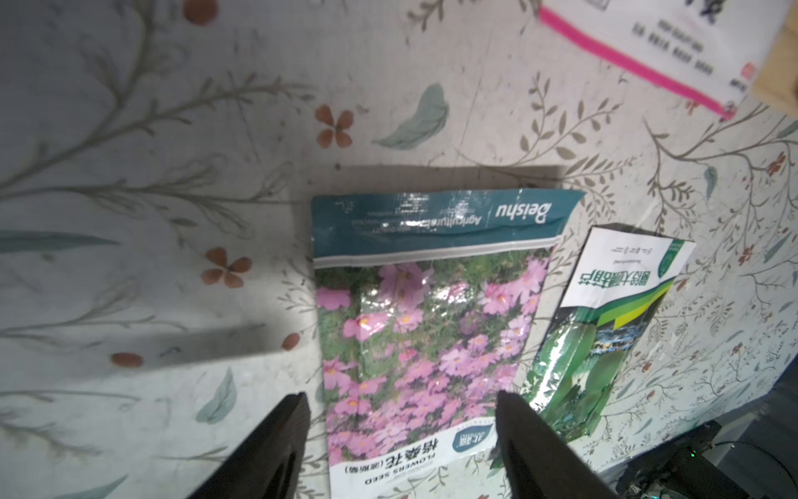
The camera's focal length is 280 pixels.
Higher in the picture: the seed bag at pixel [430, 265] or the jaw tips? The seed bag at pixel [430, 265]
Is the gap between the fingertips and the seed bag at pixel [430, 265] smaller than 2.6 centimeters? No
